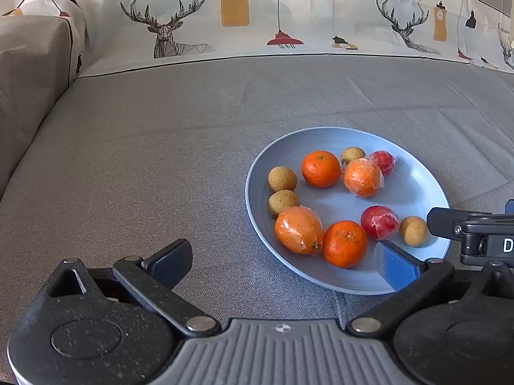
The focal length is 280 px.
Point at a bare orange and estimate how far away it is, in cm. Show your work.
Pixel: (344, 242)
Edge pixels: (343, 268), (346, 220)
Span in pixels = sqrt((346 - 343)**2 + (268 - 220)**2) = 48 px
Real span ~ 3.8 cm
Distance = focal length * real span / span in pixels = 280 * 3.8 / 48 = 22.2 cm
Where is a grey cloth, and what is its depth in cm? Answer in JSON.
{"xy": [138, 160], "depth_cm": 28.6}
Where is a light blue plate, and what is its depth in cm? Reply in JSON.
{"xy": [411, 192], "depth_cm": 28.1}
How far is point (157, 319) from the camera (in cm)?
5.8
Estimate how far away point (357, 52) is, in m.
0.56
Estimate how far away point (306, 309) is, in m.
0.19
